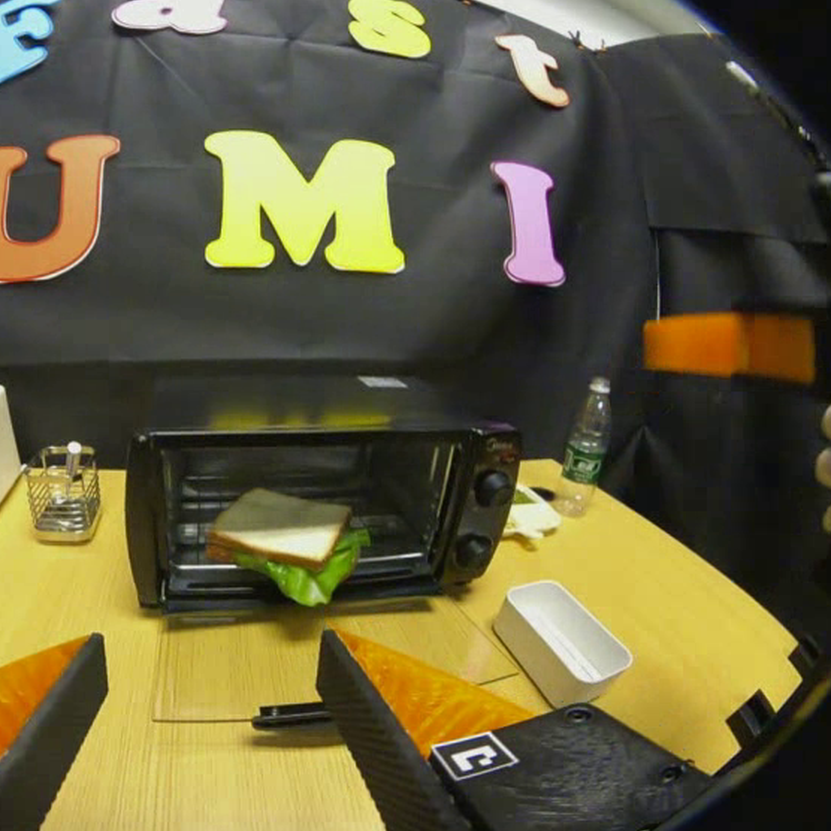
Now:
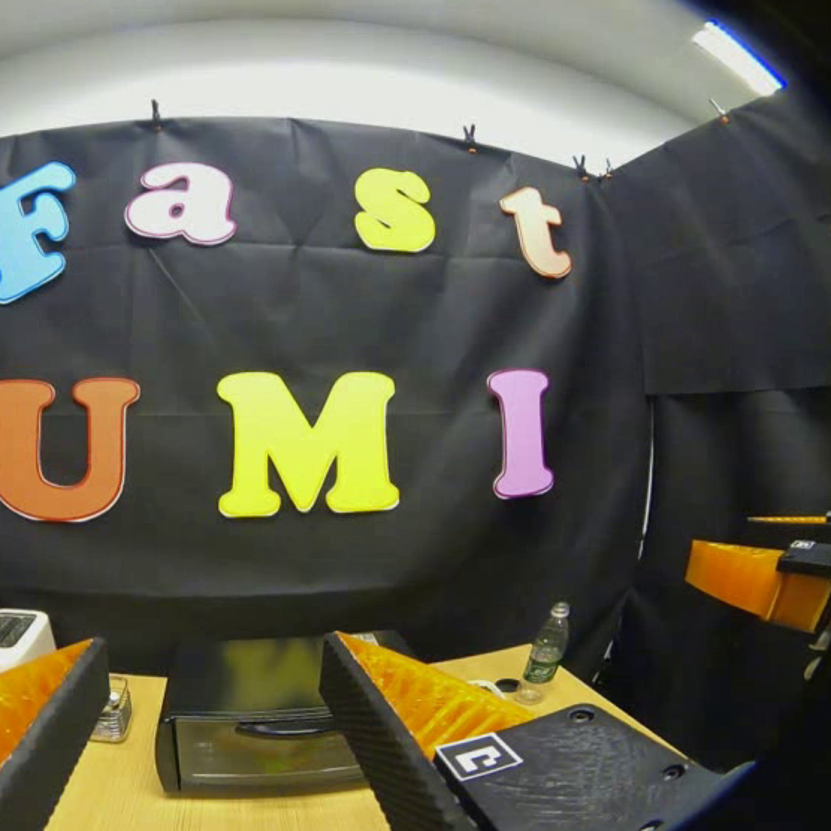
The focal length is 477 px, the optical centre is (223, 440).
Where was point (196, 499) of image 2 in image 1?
[180, 247]
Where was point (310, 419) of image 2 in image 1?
[305, 175]
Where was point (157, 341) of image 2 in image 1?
[141, 107]
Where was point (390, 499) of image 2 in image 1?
[395, 263]
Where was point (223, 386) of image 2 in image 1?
[211, 141]
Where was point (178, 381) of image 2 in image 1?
[163, 140]
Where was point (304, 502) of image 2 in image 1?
[300, 255]
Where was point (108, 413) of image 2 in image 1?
[84, 166]
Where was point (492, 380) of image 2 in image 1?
[496, 167]
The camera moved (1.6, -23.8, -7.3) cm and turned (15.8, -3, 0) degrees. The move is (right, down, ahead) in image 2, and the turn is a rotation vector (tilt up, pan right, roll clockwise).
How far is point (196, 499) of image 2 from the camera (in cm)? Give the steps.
Same point in image 1: (180, 247)
Lens distortion: too large to triangulate
Depth by eye ~ 80.2 cm
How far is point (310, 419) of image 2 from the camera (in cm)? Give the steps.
Same point in image 1: (305, 175)
Lens distortion: too large to triangulate
Depth by eye ~ 82.8 cm
